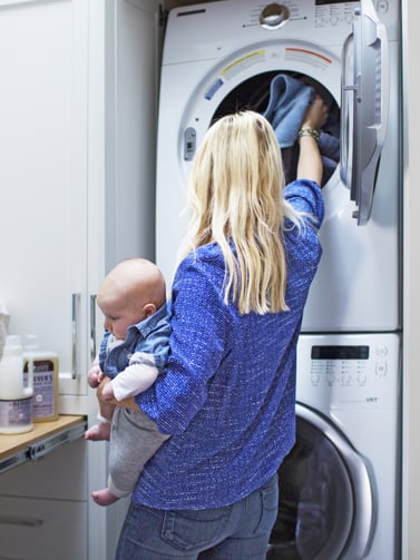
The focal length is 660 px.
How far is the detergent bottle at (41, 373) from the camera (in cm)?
177.7
